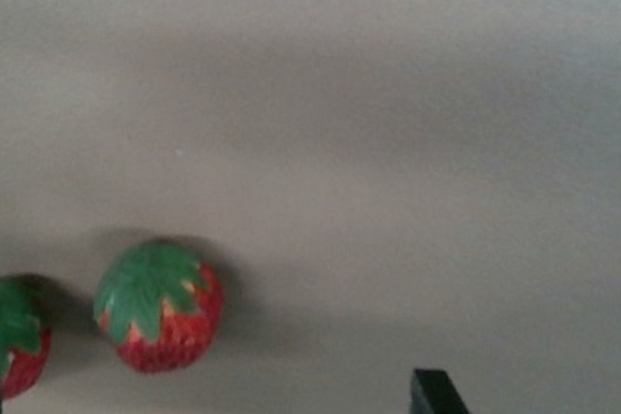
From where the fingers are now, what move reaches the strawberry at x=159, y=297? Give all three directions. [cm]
left: 1.3 centimetres, up: 1.8 centimetres, forward: 0.8 centimetres
